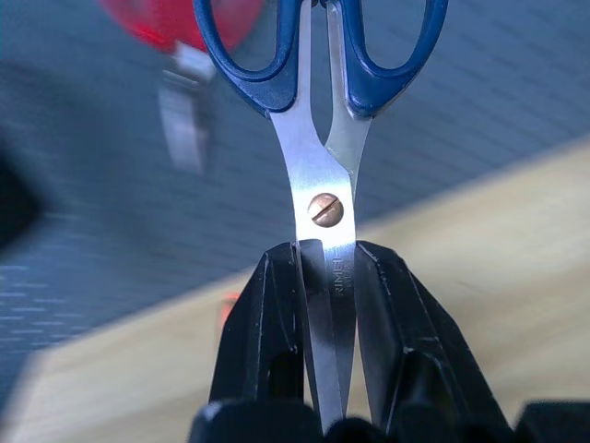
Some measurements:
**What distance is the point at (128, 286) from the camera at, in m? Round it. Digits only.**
0.34

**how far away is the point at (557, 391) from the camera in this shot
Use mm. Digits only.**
195

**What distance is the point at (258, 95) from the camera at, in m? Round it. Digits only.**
0.10

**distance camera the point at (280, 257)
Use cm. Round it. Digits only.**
9

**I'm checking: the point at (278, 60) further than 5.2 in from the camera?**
no

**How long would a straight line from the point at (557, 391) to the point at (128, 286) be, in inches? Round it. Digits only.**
13

